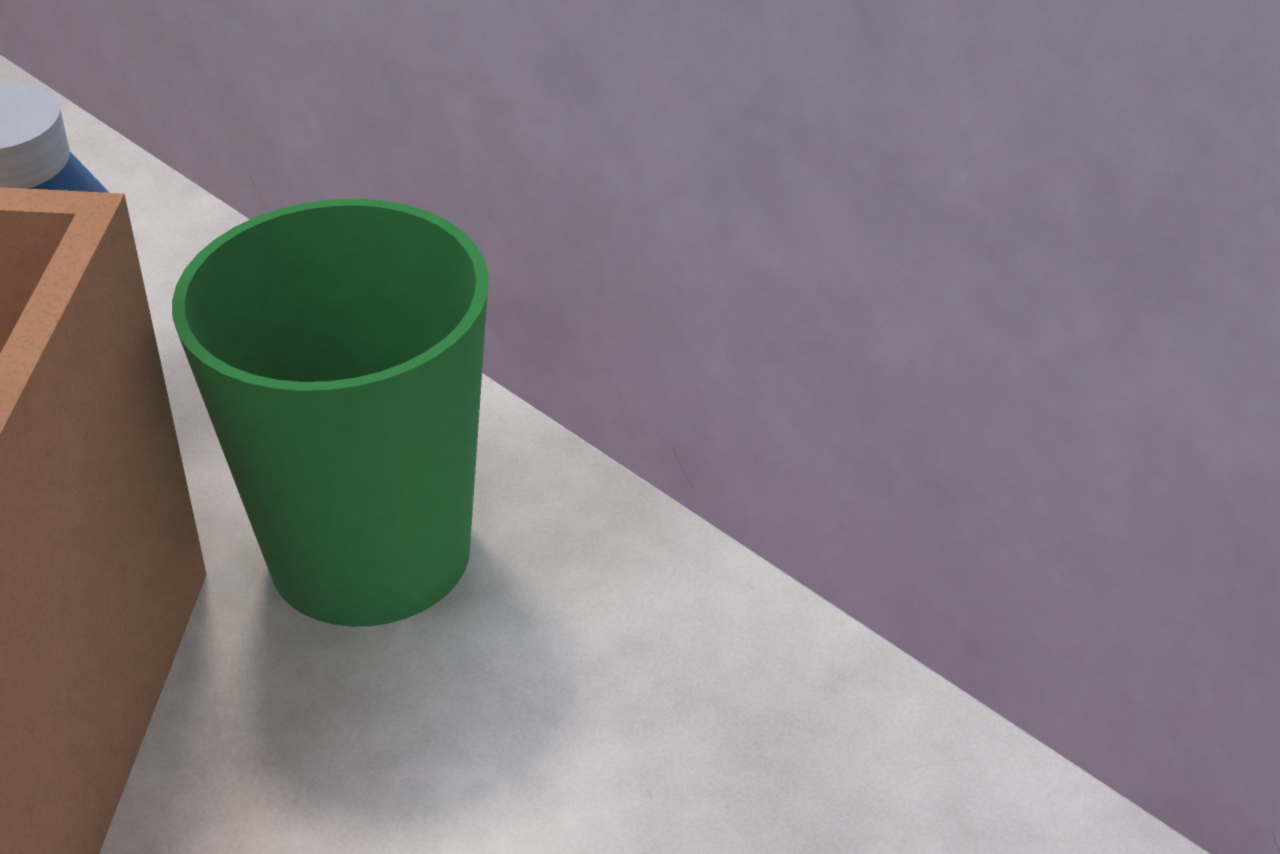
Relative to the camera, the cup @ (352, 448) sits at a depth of 52.0 centimetres.
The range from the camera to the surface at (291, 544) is 55.1 centimetres.
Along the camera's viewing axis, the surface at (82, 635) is 49.8 centimetres out.
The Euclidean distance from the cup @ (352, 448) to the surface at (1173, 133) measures 32.0 centimetres.
